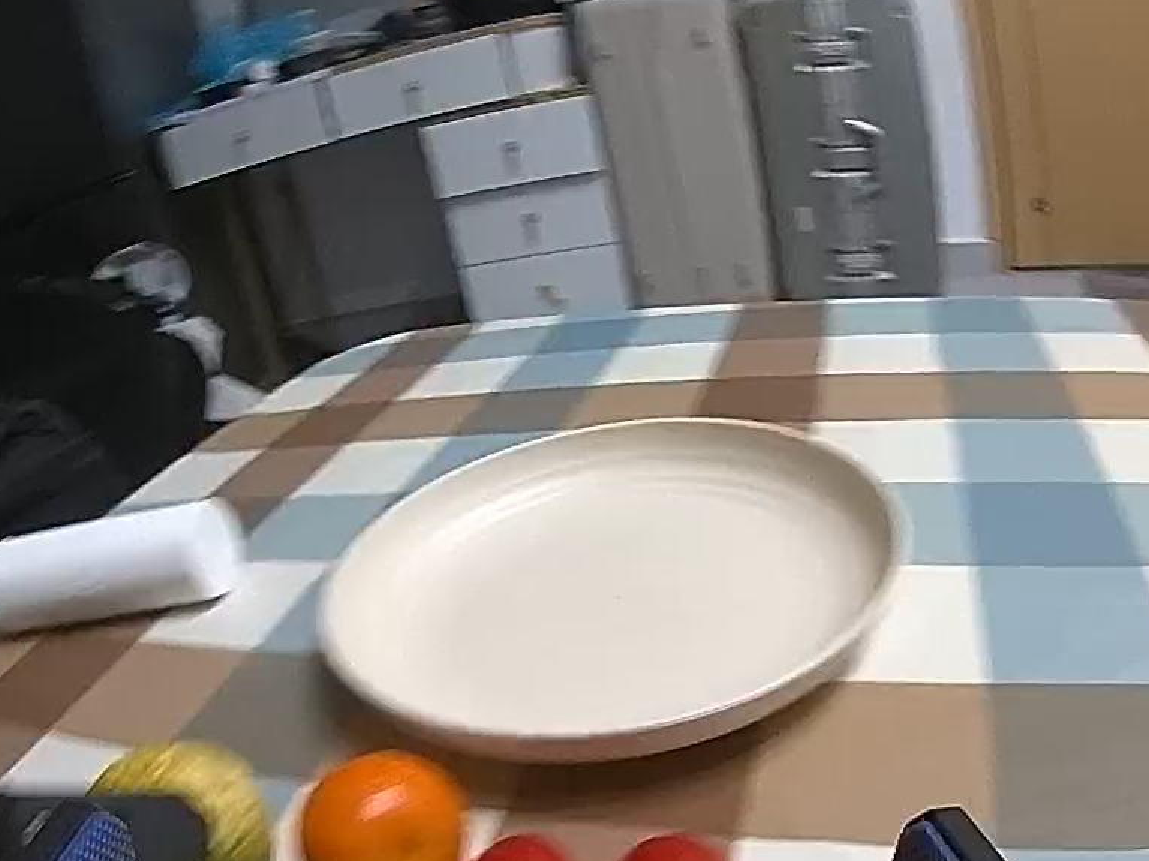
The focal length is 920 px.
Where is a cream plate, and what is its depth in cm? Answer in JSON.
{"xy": [769, 485], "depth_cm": 38.4}
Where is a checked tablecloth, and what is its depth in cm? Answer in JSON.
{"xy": [1142, 725], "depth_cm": 23.3}
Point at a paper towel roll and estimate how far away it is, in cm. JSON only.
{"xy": [111, 566], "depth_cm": 39.8}
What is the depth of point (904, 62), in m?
1.600
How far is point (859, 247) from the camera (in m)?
1.851
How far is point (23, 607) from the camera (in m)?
0.406
